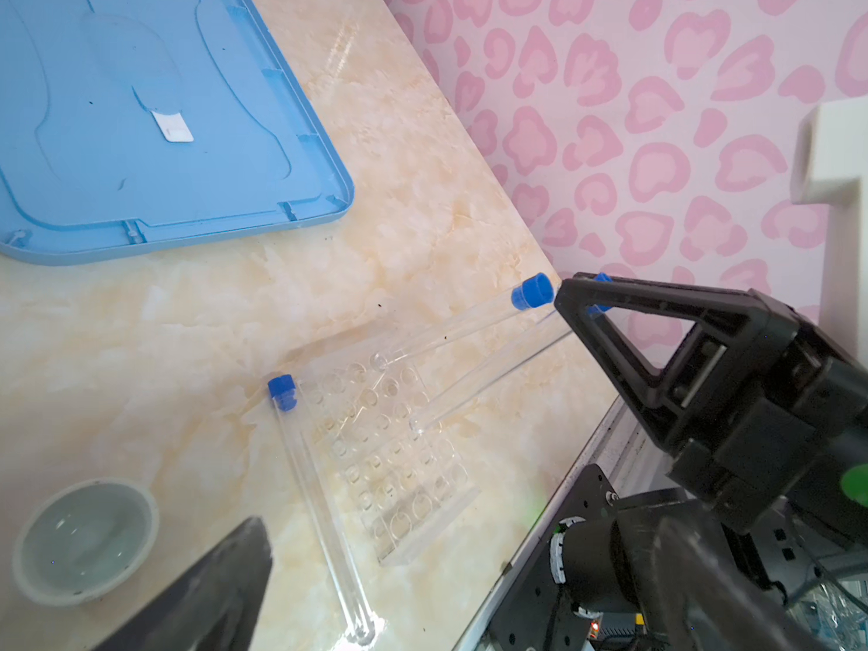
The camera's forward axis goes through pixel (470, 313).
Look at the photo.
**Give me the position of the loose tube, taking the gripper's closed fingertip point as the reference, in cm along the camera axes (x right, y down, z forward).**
[-9.0, 6.1, 16.0]

